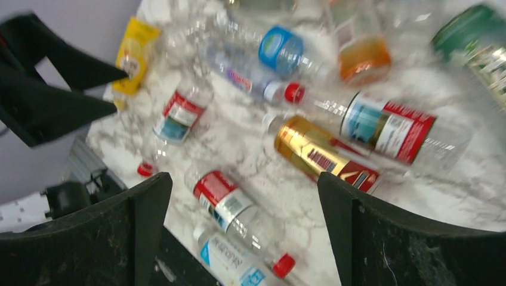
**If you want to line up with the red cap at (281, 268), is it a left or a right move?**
Pretty sure it's right.

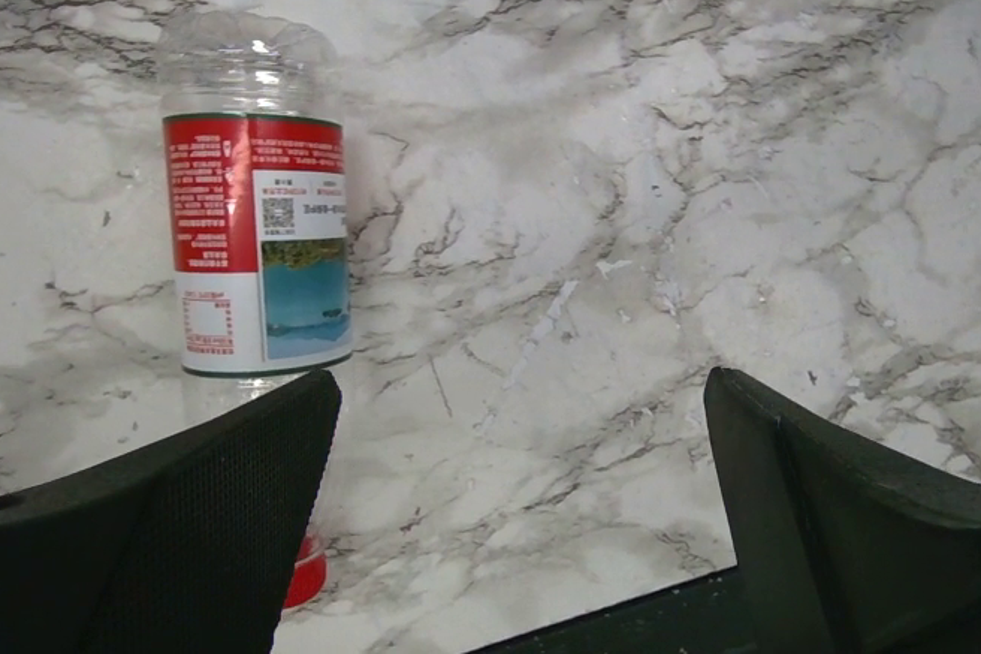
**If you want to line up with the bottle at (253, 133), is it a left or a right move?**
Pretty sure it's left.

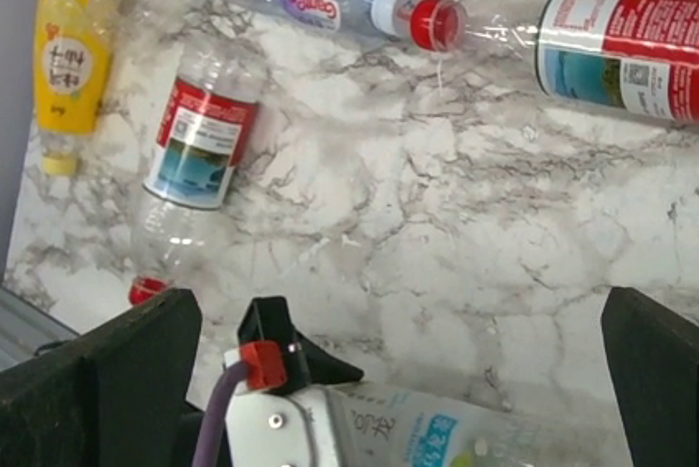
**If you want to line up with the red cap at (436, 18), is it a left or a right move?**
Pretty sure it's right.

